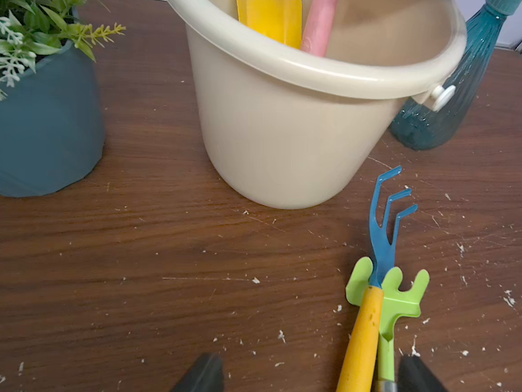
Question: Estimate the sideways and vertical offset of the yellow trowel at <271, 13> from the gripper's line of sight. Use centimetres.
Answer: left: 3.3 centimetres / up: 9.5 centimetres

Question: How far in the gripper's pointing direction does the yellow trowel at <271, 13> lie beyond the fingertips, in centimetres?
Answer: 27.1 centimetres

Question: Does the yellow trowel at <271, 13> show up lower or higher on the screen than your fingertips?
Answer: higher

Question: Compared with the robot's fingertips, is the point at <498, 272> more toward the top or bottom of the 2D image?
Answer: top

